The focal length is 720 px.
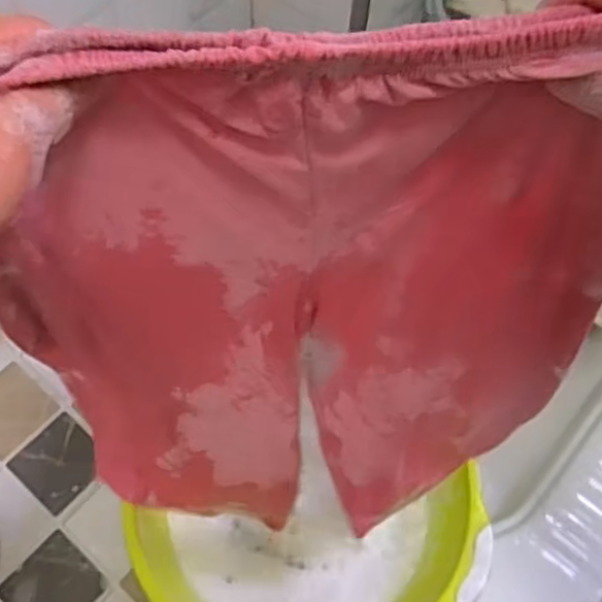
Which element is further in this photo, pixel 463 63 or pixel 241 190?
pixel 241 190

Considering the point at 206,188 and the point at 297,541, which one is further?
the point at 297,541

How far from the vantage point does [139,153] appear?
33.7 centimetres

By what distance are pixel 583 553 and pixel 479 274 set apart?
0.582m

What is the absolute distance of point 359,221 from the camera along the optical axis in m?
0.415

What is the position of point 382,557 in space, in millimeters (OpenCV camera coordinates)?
(91, 285, 812)

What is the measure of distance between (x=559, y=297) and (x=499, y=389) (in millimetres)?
154

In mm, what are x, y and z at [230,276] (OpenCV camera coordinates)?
(-44, -15, 448)

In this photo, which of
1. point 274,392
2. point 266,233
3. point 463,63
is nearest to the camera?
point 463,63

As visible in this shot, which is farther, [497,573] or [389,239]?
[497,573]

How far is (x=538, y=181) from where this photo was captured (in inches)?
14.60

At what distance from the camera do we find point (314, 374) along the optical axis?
56.5 centimetres

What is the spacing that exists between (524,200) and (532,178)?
0.017 m

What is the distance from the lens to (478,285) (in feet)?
1.521

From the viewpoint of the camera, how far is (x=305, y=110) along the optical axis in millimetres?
307

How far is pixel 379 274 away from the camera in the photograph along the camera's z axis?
467 millimetres

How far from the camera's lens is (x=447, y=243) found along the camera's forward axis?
1.434ft

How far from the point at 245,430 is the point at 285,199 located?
258 millimetres

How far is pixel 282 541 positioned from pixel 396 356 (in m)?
0.384

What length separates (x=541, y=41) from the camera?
10.85 inches

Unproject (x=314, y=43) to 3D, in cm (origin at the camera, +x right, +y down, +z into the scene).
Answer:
(0.5, -9.9, 27.9)

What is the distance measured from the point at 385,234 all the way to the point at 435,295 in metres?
0.070

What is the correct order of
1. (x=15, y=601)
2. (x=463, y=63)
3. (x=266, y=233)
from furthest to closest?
(x=15, y=601), (x=266, y=233), (x=463, y=63)
